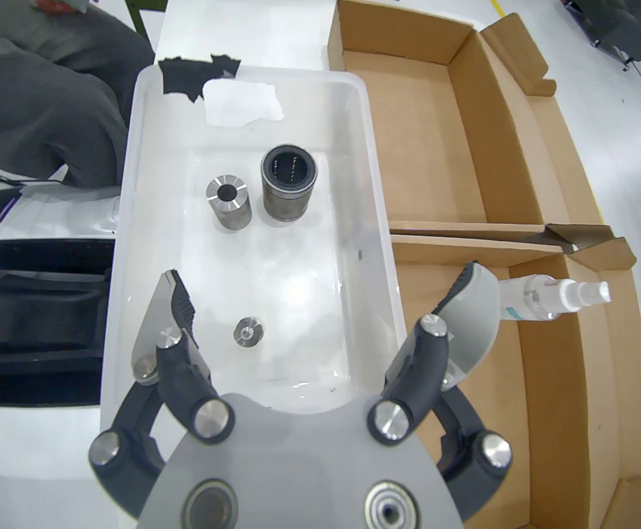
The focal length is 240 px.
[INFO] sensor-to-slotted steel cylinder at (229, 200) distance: 9.3in
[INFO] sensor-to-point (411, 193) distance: 12.3in
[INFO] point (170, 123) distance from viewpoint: 9.7in
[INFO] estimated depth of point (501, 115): 11.6in
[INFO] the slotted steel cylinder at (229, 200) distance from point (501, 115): 14.2in
